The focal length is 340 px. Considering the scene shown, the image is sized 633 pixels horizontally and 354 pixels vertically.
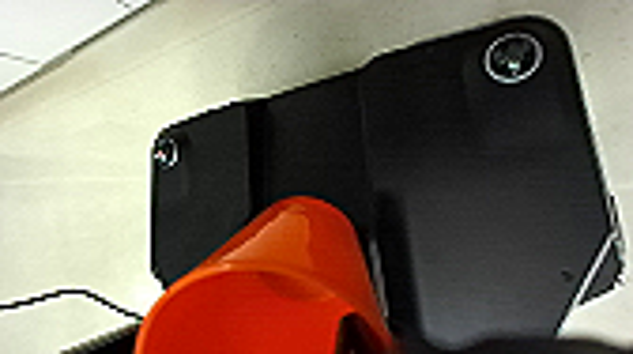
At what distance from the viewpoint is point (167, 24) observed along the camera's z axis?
989mm

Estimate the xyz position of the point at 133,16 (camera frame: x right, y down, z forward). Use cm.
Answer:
(-56.5, -49.7, 105.5)

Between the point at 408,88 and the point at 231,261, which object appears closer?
the point at 231,261

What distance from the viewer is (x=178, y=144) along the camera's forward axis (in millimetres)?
601

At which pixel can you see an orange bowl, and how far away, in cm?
[276,291], 17.5 cm

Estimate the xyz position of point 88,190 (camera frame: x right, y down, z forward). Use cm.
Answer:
(-78.7, 4.7, 117.8)

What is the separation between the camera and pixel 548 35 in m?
0.354

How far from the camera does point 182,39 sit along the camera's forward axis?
3.160 ft

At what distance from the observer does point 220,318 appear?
150mm

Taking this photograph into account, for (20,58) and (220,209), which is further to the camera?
(20,58)

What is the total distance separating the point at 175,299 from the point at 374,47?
708mm

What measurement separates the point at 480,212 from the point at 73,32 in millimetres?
1229

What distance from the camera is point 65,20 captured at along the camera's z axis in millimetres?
984

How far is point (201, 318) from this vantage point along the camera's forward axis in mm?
143

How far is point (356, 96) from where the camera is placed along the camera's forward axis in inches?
19.39

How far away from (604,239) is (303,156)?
37.0 cm

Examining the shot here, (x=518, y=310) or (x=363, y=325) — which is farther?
(x=518, y=310)

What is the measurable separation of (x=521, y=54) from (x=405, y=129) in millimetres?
141
